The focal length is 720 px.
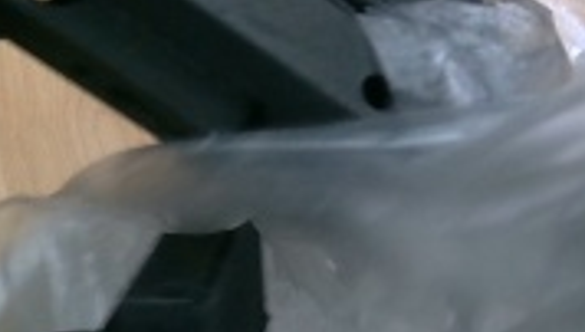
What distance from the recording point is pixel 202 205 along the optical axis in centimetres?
9.6

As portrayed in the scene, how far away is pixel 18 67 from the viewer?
0.36 meters

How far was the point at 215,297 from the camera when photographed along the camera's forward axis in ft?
0.24

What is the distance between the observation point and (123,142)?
32.0cm

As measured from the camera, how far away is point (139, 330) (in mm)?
73

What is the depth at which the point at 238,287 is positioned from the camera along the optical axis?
0.272 feet
